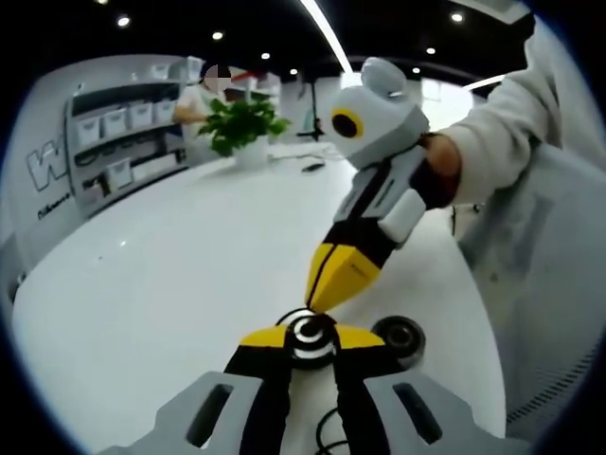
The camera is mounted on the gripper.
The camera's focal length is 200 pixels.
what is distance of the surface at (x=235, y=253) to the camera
about 24.3 centimetres
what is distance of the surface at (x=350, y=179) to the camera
about 51.7 centimetres
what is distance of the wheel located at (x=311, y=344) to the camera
about 11.3 centimetres
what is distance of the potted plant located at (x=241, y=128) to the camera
about 63.8 centimetres
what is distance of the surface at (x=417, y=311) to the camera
about 14.9 centimetres
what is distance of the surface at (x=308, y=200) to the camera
about 38.9 centimetres
